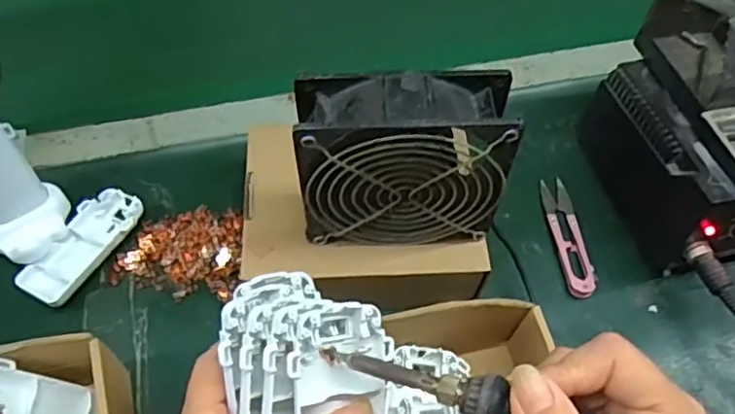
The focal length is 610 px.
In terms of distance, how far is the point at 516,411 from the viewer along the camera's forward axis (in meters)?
0.245

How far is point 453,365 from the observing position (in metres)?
0.388

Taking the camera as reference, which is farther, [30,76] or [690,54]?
[30,76]

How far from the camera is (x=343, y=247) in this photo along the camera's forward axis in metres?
0.409

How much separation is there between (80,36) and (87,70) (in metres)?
0.037

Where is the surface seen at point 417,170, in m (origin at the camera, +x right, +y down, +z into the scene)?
(0.028, -0.020, 0.342)

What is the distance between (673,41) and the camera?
0.480 meters

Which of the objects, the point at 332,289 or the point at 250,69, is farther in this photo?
the point at 250,69

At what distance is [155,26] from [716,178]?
1.997 feet

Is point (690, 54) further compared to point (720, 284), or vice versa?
point (690, 54)

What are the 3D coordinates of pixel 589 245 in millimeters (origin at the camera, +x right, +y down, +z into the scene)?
(171, 29, 471)

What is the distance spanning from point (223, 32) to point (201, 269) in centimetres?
41.1

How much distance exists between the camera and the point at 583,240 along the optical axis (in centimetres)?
47.2

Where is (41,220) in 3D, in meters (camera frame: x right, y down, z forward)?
(-0.235, 0.009, 0.442)

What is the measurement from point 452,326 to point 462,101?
13.9 centimetres

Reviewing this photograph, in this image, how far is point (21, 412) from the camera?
344 millimetres

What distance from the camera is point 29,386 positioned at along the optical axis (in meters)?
0.355

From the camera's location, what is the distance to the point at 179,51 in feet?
2.443

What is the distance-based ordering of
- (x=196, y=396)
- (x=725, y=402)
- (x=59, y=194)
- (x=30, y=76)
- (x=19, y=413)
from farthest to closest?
(x=30, y=76), (x=59, y=194), (x=725, y=402), (x=19, y=413), (x=196, y=396)

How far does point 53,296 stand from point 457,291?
0.276m

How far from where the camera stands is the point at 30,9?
2.141 ft

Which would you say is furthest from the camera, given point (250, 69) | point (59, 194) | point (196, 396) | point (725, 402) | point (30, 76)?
point (250, 69)

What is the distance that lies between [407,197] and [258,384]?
0.141 metres
